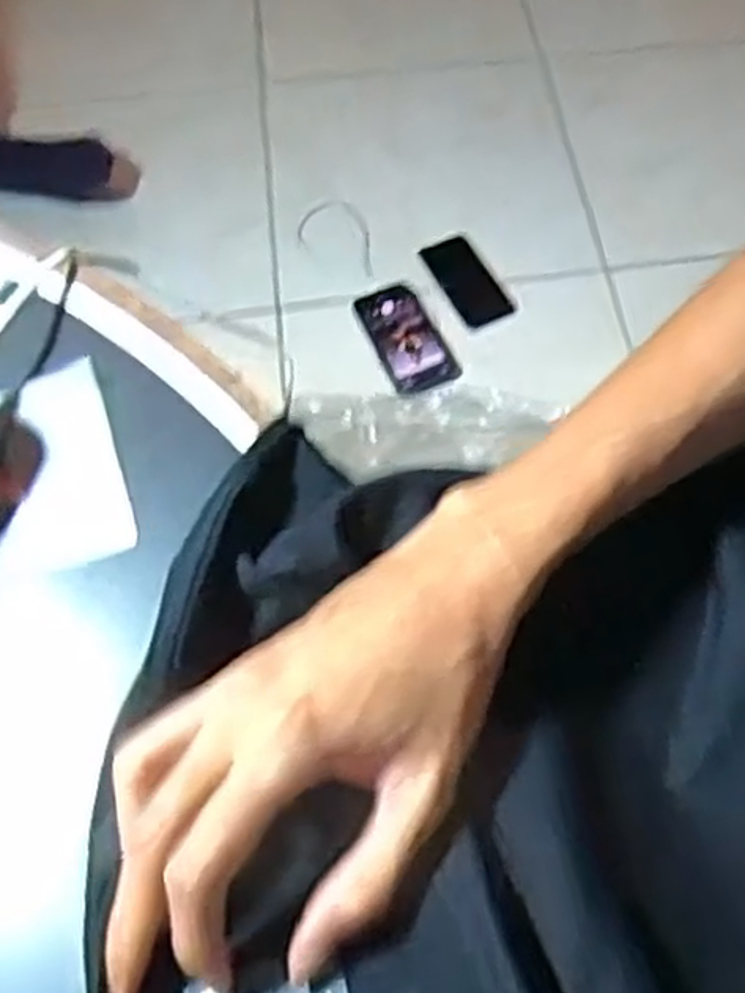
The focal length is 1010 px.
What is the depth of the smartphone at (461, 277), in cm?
121.5
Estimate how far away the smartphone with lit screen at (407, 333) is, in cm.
115.3
